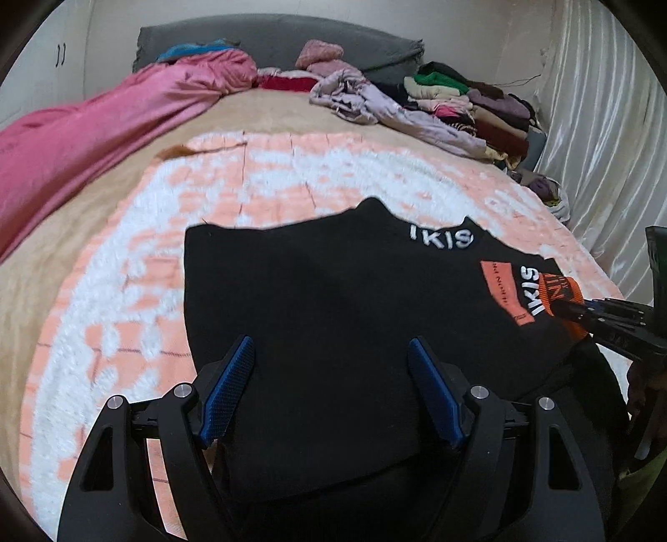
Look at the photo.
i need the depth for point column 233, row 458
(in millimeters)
81 millimeters
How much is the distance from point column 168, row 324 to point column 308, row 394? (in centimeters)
9.9 centimeters
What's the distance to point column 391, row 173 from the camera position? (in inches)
14.7 inches
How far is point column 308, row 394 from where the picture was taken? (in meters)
0.106 meters
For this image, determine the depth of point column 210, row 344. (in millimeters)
117 millimeters
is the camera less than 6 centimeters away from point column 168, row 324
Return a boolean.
False
